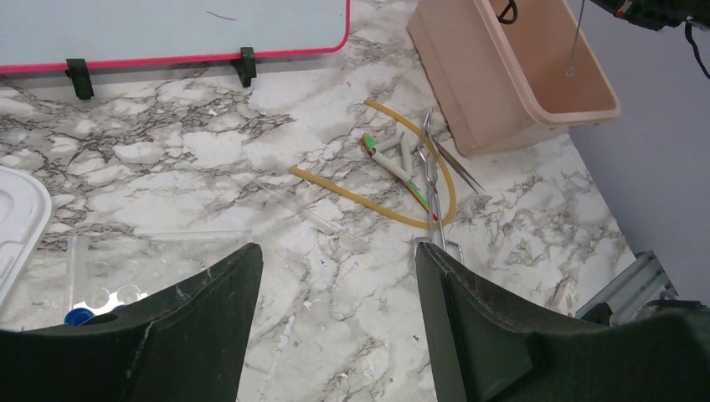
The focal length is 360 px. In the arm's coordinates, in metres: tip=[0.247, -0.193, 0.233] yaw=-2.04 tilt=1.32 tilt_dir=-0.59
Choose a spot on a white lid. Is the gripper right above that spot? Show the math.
White lid: pixel (25, 201)
Where the gripper would land: (239, 315)
Gap right in the image ≈ -0.170 m
Gap up in the image ≈ 0.071 m
Image right, in the arm's axes = (cos(yaw), sin(yaw)) = (cos(-2.04), sin(-2.04)) = (-0.452, -0.892)
Image up, in the arm's axes = (-sin(yaw), cos(yaw)) = (0.892, -0.452)
Move = gap right × image right + gap up × image up = -0.170 × (-0.452, -0.892) + 0.071 × (0.892, -0.452) = (0.140, 0.120) m
Target = tip + move = (0.247, -0.193) + (0.140, 0.120) = (0.387, -0.073) m
Length of the move = √(0.140² + 0.120²) = 0.184 m
Lined up (within 0.02 m)? 0.184 ≥ 0.02, so no
